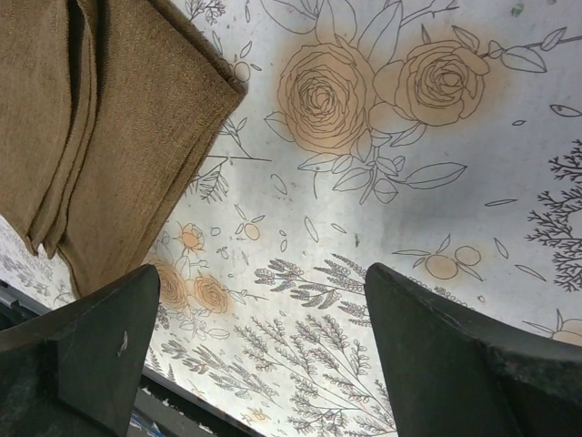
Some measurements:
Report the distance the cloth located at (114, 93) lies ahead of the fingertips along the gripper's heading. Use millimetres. About 101 millimetres.
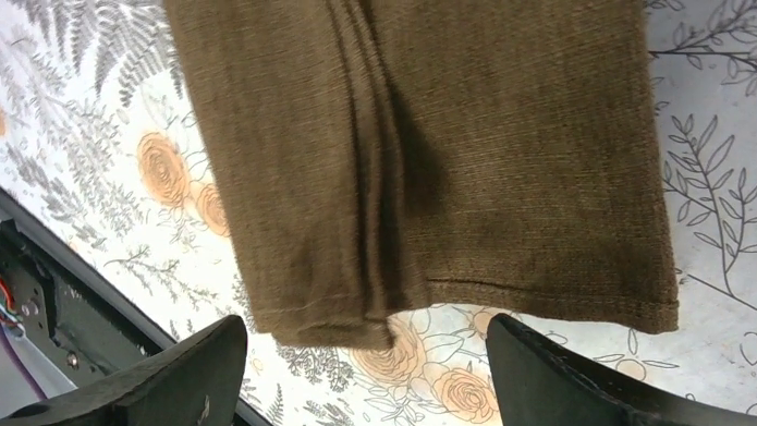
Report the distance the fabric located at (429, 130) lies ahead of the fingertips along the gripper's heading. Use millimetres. About 45 millimetres.
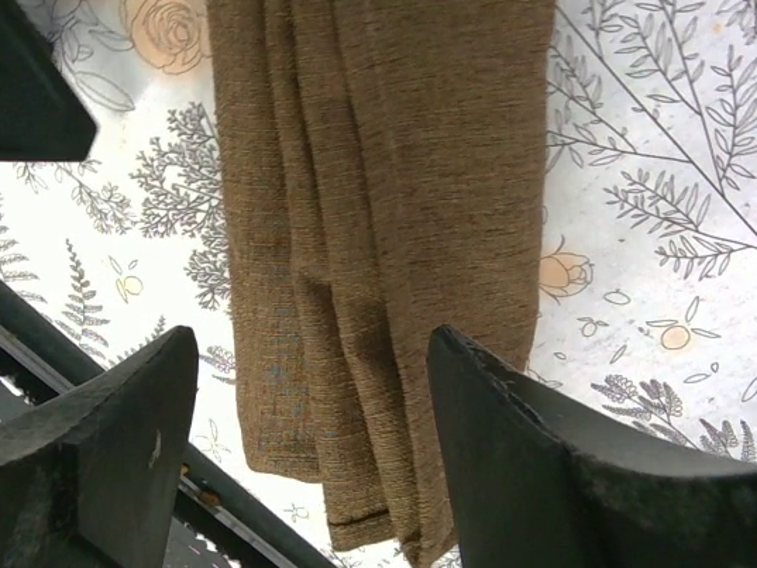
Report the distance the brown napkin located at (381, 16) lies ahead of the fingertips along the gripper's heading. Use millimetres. About 65 millimetres.
